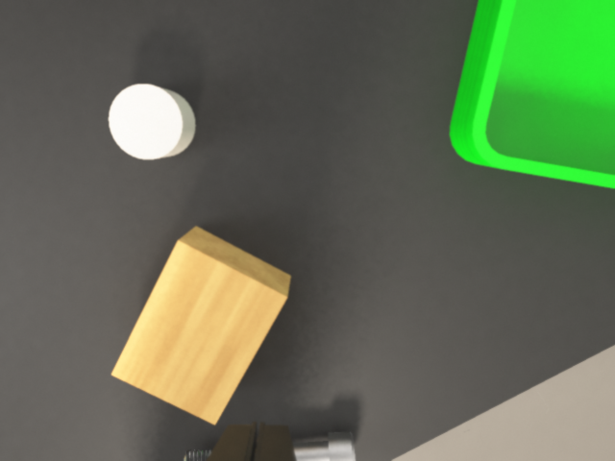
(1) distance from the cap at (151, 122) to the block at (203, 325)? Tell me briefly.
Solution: Measured in 3D, the distance from the cap at (151, 122) to the block at (203, 325) is 55 mm.
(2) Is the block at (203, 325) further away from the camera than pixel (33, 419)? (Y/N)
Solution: N
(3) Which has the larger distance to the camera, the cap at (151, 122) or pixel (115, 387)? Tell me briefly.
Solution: Comparing the cap at (151, 122) with pixel (115, 387), the object at greater depth is pixel (115, 387).
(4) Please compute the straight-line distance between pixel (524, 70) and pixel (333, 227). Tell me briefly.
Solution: Taking depth into account, pixel (524, 70) and pixel (333, 227) are 67 mm apart.
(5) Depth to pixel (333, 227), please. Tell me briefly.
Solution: Measured from the camera, pixel (333, 227) is 137 mm away.
